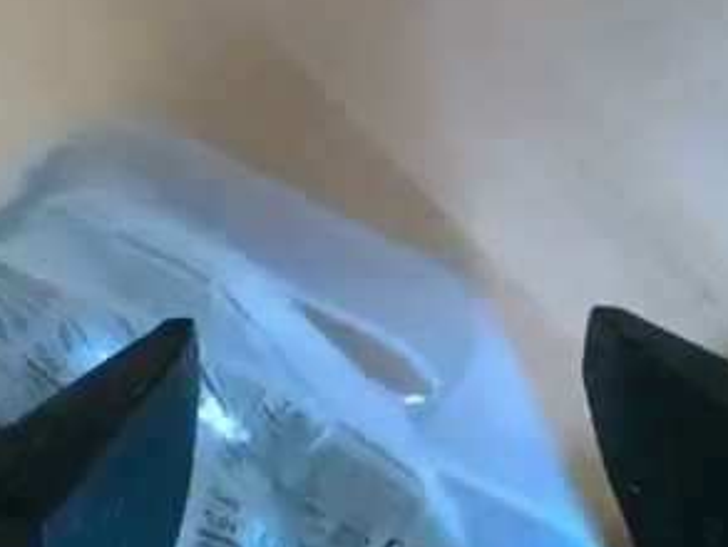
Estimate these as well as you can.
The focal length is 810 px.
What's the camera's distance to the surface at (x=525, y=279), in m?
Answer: About 0.187 m.
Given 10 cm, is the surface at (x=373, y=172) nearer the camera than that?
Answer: No.
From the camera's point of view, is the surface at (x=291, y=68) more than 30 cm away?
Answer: No.
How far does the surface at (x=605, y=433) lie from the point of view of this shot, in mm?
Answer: About 101 mm.
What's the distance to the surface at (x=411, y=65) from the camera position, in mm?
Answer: About 168 mm.
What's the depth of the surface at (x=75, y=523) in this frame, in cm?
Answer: About 6.4 cm.
